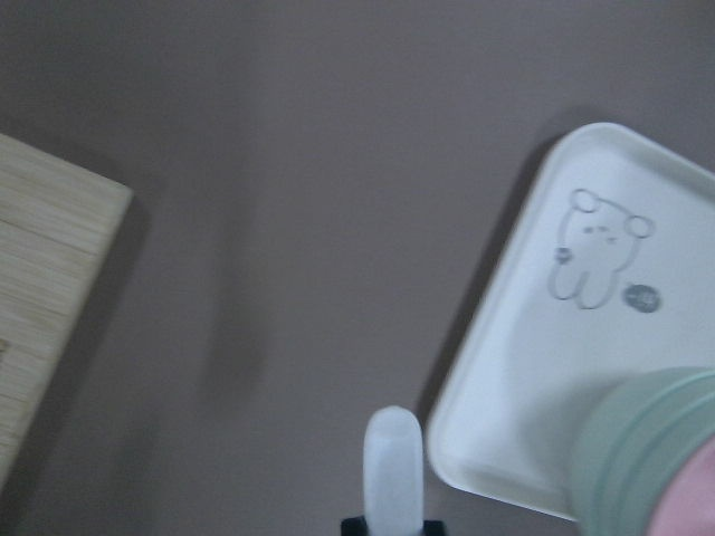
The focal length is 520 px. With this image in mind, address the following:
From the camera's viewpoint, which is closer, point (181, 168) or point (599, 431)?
point (181, 168)

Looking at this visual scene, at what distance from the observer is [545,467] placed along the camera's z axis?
12.46 inches

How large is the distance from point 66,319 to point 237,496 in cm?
12.7

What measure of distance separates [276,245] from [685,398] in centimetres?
21.2

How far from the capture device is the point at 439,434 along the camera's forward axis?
29.3 centimetres

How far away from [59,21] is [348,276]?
0.179m

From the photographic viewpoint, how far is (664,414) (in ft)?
0.811

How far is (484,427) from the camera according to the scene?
30.4cm

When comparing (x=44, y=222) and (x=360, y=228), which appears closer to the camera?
(x=44, y=222)

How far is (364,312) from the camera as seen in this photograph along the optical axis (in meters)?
0.282

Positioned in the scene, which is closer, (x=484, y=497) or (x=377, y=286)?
(x=377, y=286)

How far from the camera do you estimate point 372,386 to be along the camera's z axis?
287 millimetres

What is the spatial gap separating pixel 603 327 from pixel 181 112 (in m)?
0.266

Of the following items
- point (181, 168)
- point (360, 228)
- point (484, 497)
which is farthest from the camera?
point (484, 497)

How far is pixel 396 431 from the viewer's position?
14.8 cm

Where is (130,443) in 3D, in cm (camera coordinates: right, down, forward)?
(-11.5, 8.7, 26.3)

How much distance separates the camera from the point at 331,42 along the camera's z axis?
260 millimetres

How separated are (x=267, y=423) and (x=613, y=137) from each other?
0.251 m

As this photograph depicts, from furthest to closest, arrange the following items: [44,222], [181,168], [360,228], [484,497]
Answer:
[484,497], [360,228], [181,168], [44,222]

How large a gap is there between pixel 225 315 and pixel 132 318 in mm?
44

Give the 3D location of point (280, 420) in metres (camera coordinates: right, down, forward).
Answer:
(-0.041, 0.080, 0.279)

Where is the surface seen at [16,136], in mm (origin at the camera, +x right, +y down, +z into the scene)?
(-156, -61, 236)

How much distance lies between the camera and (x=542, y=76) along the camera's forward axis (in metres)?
0.285
